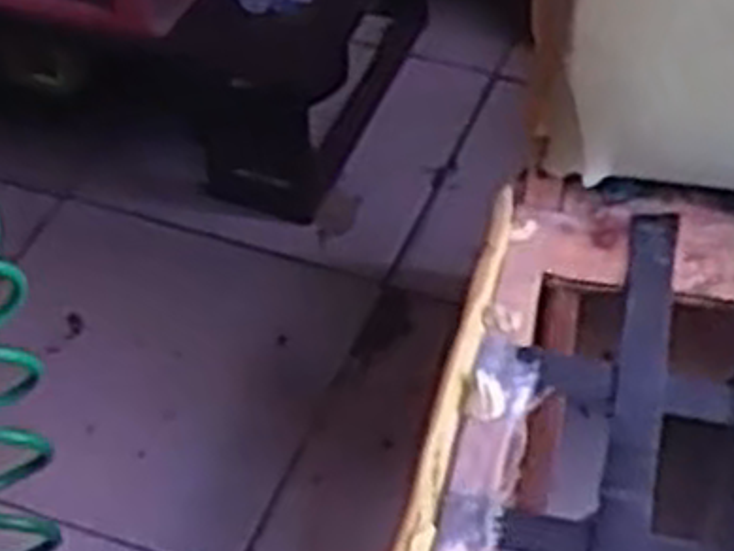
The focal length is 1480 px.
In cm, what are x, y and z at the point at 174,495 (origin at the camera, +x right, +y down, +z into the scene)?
(-13.4, 15.3, 104.4)

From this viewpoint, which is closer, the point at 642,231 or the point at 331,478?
the point at 642,231

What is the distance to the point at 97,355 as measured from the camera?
3.674 ft

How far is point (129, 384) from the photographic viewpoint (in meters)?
1.101

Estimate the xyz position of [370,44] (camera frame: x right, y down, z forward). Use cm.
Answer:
(0.4, -22.1, 140.3)

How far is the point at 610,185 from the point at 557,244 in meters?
0.045

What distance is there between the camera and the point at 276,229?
1.233 meters

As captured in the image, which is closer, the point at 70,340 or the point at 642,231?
the point at 642,231

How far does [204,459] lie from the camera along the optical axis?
106.6 centimetres

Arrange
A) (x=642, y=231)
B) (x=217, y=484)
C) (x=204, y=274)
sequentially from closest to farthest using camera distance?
(x=642, y=231) → (x=217, y=484) → (x=204, y=274)

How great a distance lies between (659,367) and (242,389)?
42.7cm

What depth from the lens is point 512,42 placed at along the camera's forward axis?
1.400 m

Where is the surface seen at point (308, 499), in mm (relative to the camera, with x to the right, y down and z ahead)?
(-41, 156, 1048)

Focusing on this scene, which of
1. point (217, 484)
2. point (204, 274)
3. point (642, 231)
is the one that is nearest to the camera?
point (642, 231)

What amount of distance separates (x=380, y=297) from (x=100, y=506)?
28.3cm

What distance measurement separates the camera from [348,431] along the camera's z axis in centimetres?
109.3

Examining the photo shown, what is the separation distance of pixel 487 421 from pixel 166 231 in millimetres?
547

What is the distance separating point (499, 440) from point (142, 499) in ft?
1.264

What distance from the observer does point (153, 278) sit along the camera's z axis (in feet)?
3.876

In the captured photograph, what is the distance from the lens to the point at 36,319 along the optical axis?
3.718ft

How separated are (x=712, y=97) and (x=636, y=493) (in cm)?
20.9

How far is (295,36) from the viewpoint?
1.067 metres
